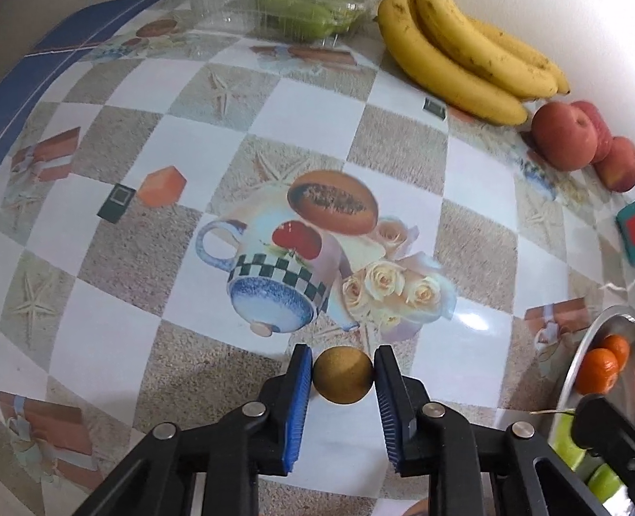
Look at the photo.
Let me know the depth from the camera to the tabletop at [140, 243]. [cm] 14.5
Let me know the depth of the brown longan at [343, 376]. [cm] 11.1
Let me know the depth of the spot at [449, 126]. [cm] 20.3
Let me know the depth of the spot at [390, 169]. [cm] 17.9
